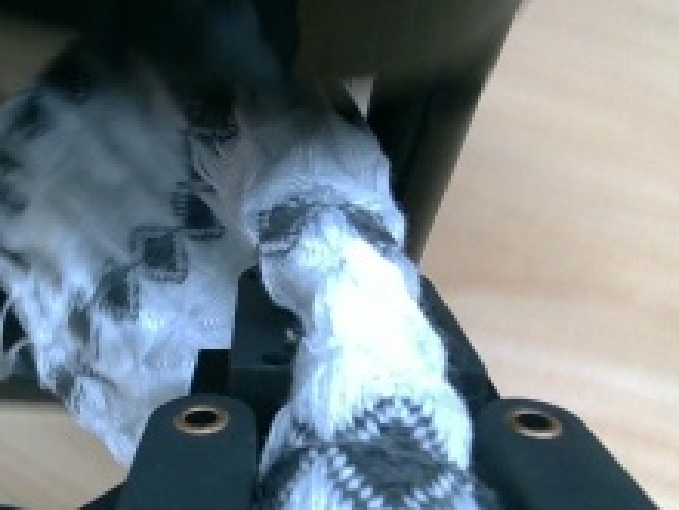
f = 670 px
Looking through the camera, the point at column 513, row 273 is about 19.1 centimeters away.
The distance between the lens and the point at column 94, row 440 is 13.3 centimeters.
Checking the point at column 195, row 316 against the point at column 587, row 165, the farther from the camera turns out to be the point at column 587, row 165.
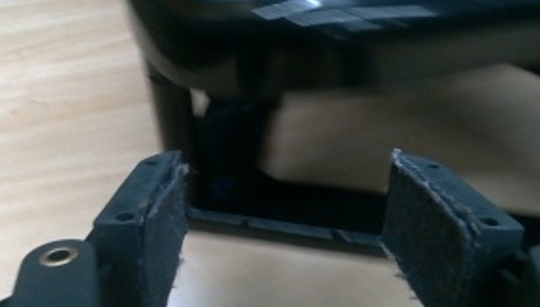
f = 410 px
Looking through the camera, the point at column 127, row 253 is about 6.9 centimeters away.
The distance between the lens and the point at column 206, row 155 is 22.2 centimeters.
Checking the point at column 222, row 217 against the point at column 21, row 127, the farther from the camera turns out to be the point at column 21, row 127.
